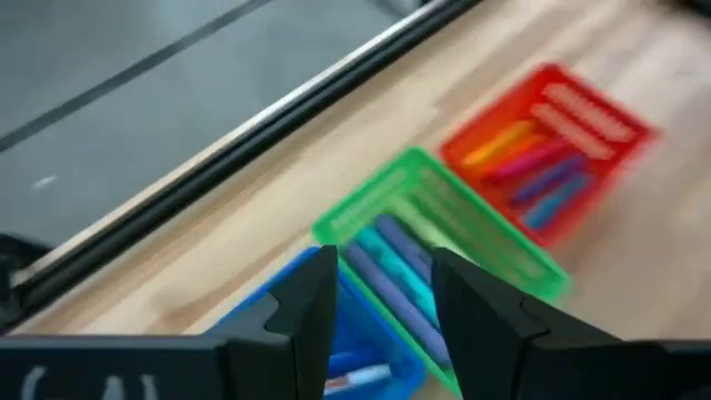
Q: In the camera's image, would moving the blue marker located at x=541, y=212 straight to the right head it toward the purple marker located at x=386, y=289?
1. yes 2. no
A: 2
Q: If a banner gradually covered the image from the bottom up, which of the purple marker located at x=386, y=289 or the blue marker located at x=541, y=212 would be hidden first?
1. the purple marker 2. the blue marker
A: 1
Q: If this shot were printed on clear film and looked at from the back, would the blue marker located at x=541, y=212 appear on the left or right of the purple marker located at x=386, y=289?
1. right 2. left
A: 2
Q: In a top-to-bottom list of what's in the photo, would the purple marker located at x=386, y=289 be placed after the blue marker located at x=541, y=212?
1. yes 2. no
A: 1
